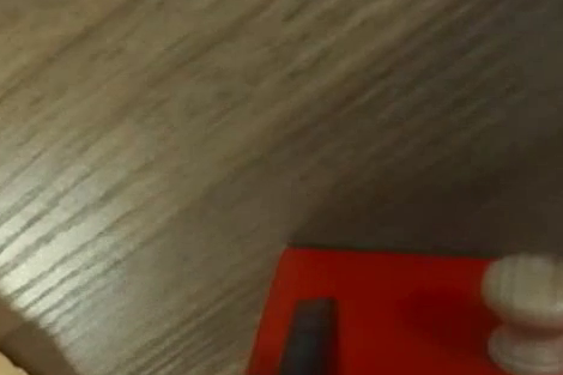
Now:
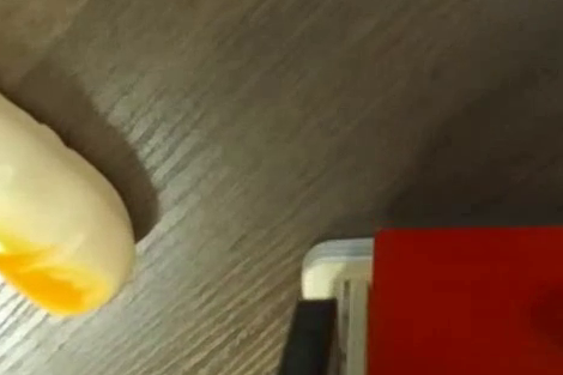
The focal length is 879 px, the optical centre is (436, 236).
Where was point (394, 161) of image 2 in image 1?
out of view
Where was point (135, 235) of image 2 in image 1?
out of view
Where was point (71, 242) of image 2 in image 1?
out of view
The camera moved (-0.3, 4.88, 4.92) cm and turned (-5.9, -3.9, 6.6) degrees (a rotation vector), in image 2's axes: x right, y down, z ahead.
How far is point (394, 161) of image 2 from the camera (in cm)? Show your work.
Match in image 1: out of view, so can't triangulate
Estimated depth ≈ 21.2 cm
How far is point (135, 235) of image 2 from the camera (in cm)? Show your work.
Match in image 1: out of view, so can't triangulate
Estimated depth ≈ 22.6 cm
